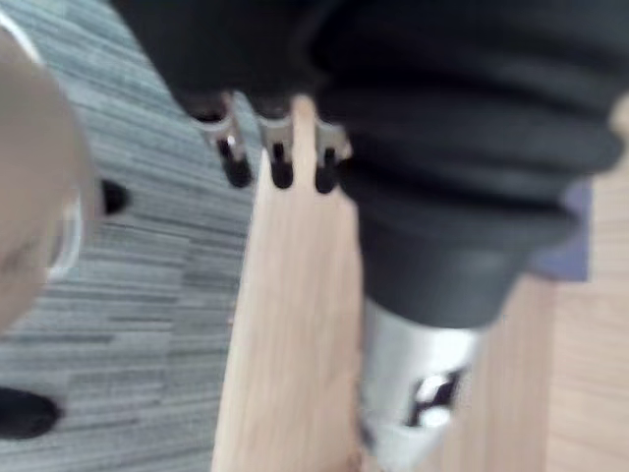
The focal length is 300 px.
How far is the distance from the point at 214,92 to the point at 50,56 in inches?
24.00

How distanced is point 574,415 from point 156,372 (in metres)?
0.660

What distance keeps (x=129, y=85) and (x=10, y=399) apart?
1.702 ft

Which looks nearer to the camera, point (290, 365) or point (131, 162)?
point (131, 162)

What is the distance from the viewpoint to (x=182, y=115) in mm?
561

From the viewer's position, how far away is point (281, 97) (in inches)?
2.80

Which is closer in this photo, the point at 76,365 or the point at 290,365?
the point at 76,365

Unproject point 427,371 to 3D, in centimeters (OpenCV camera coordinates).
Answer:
(2.2, 2.6, 6.2)

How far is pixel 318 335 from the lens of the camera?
64.9cm

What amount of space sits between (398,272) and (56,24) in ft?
2.256

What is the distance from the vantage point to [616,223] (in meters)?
0.404

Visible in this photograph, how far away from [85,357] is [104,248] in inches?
6.93

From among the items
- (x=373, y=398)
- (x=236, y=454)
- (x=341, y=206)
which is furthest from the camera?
(x=341, y=206)

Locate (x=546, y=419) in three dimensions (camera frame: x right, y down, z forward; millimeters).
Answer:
(324, 248, 420)

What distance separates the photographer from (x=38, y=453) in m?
0.437

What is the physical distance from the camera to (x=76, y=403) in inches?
18.34

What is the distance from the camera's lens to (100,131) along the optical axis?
19.30 inches

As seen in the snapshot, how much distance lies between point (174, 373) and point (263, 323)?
0.182m

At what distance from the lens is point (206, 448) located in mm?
578

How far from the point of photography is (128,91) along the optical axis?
51.4 centimetres

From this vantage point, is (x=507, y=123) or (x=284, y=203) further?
(x=284, y=203)

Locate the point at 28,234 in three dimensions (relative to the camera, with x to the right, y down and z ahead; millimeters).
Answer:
(-148, -6, 150)

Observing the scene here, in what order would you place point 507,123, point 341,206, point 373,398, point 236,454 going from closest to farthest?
point 507,123 → point 373,398 → point 236,454 → point 341,206
